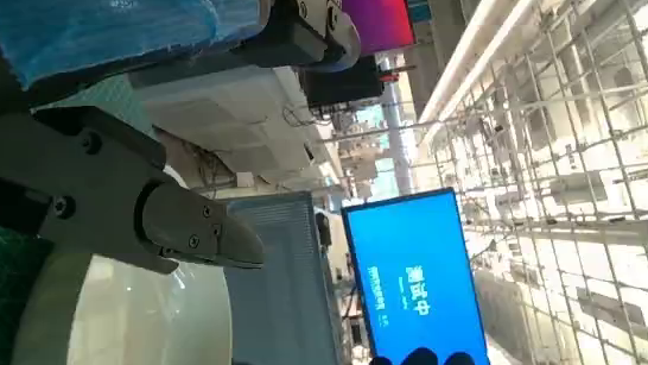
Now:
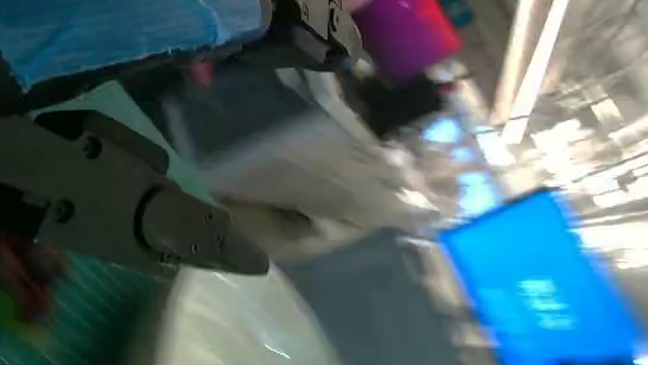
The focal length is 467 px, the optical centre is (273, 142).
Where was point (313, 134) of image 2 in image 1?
[253, 87]
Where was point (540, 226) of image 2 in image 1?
[435, 223]
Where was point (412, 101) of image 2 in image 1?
[353, 80]
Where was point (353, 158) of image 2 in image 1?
[283, 120]
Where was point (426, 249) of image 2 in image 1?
[330, 220]
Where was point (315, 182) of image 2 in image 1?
[241, 133]
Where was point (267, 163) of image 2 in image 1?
[200, 103]
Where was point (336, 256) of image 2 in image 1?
[247, 209]
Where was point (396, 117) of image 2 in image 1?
[337, 93]
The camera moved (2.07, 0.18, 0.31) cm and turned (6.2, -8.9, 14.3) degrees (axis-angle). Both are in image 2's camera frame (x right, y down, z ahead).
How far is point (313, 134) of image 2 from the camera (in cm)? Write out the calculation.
Match in image 1: (253, 87)
Lens distortion: small
Without the rotation = (253, 87) rotated by (-6.2, 8.9, -14.3) degrees = (318, 135)
Shift in x = 318 − 313 = 5 px, too small to triangulate
Depth ≈ 194.7 cm
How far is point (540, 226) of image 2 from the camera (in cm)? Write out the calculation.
Match in image 1: (435, 223)
Lens distortion: small
Without the rotation = (435, 223) rotated by (-6.2, 8.9, -14.3) degrees = (549, 227)
Shift in x = 549 − 540 = 9 px, too small to triangulate
Depth ≈ 131.6 cm
